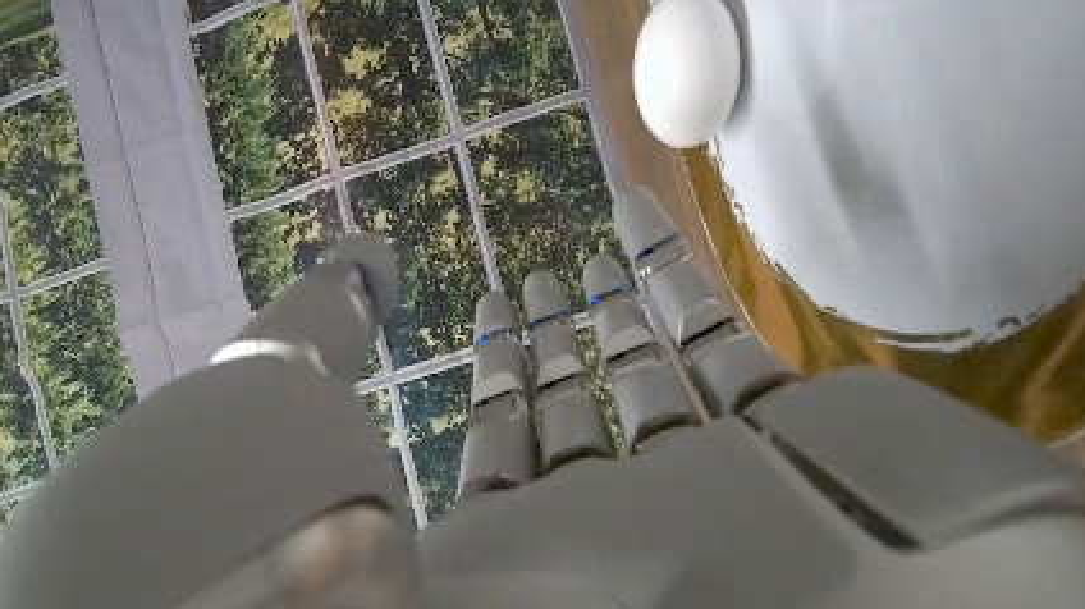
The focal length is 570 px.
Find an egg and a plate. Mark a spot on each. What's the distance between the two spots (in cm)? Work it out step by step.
Egg: at (687, 65), depth: about 22.5 cm
Plate: at (991, 136), depth: about 12.6 cm
Gap across the image: about 6.8 cm
Depth gap = 22.5 - 12.6 = 9.9 cm
Straight-line distance = sqrt(gap across the image^2 + depth gap^2) = sqrt(6.8^2 + 9.9^2) = 12.0 cm
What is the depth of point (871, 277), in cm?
18.3
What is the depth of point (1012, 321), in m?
0.132
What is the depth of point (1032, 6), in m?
0.110
